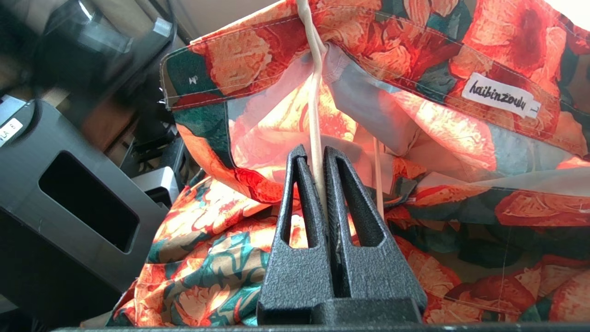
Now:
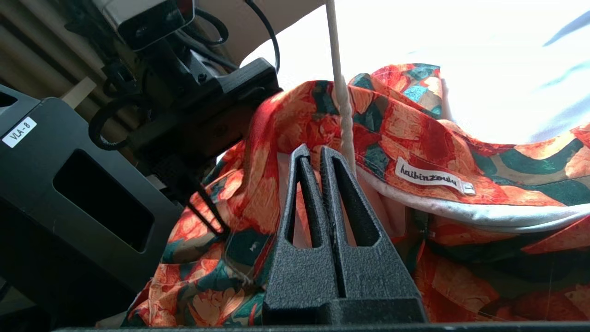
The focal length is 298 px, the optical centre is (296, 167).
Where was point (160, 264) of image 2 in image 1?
[146, 265]
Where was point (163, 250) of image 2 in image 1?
[149, 250]
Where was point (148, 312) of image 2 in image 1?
[133, 311]
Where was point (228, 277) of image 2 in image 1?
[214, 273]
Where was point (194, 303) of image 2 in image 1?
[181, 300]
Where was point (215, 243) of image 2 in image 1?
[200, 242]
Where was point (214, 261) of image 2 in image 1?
[200, 260]
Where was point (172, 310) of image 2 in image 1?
[158, 308]
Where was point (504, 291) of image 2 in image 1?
[466, 277]
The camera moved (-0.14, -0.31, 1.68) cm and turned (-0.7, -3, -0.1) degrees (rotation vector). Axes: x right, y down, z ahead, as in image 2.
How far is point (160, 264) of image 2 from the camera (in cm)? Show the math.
In image 1: (146, 265)
Lens distortion: small
Corrected for the turn = (146, 265) rotated by (0.7, 3, 0.1) degrees = (165, 258)
Disparity in y = 258 − 264 = -6 px, too small to triangulate
Depth ≈ 37.4 cm
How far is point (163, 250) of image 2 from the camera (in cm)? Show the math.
In image 1: (149, 250)
Lens distortion: small
Corrected for the turn = (149, 250) rotated by (0.7, 3, 0.1) degrees = (168, 244)
Disparity in y = 244 − 250 = -6 px, too small to triangulate
Depth ≈ 41.0 cm
